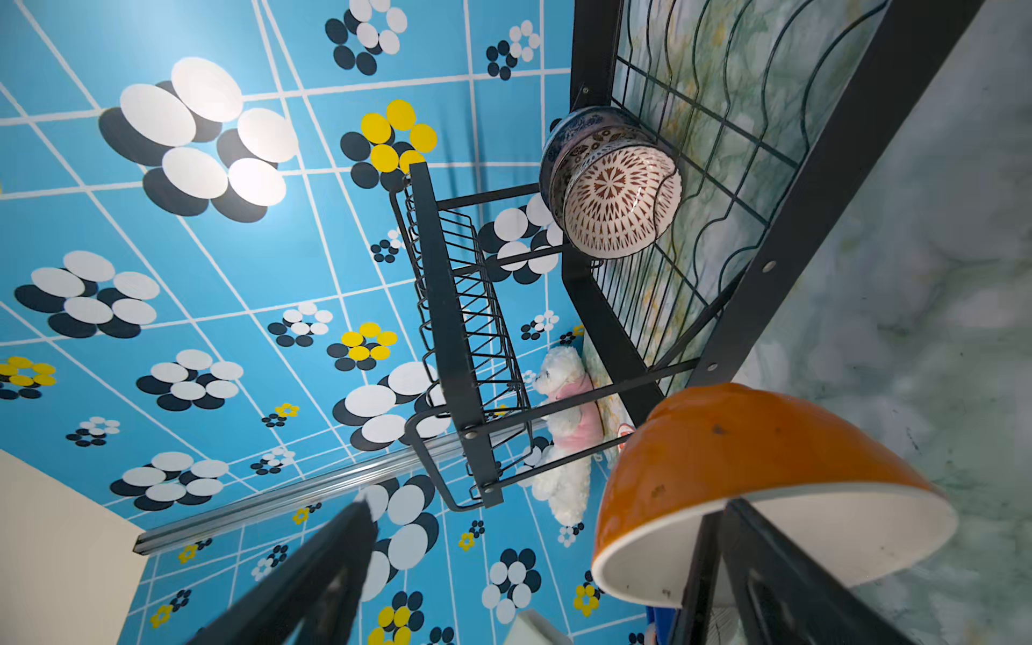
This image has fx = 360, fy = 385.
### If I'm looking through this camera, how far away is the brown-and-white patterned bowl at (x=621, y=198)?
approximately 34.8 cm

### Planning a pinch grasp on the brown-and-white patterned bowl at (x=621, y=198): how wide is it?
approximately 10.7 cm

